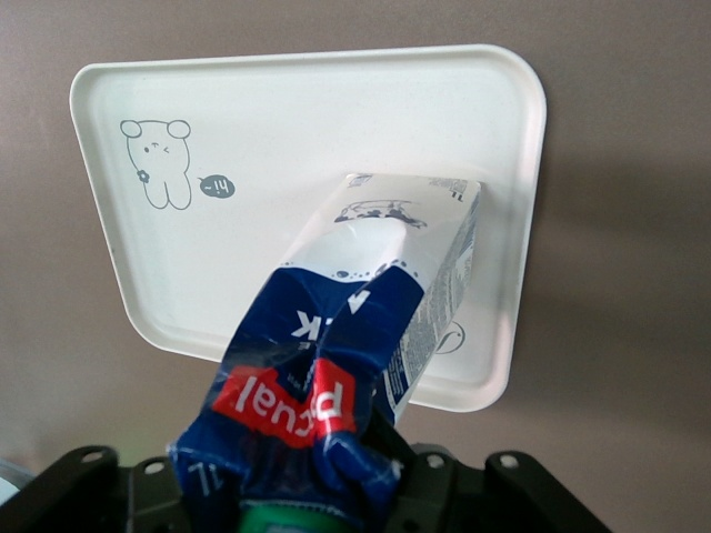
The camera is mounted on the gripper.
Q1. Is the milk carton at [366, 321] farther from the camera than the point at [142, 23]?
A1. No

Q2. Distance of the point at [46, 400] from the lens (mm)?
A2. Around 490 millimetres.

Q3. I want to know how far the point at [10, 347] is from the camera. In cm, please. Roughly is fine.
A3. I'd say 47 centimetres.

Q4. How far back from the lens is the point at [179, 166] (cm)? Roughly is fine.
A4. The depth is 30 centimetres.

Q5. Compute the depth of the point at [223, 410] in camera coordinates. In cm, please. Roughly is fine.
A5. Looks like 10 centimetres.

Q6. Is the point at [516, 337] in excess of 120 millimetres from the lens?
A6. Yes

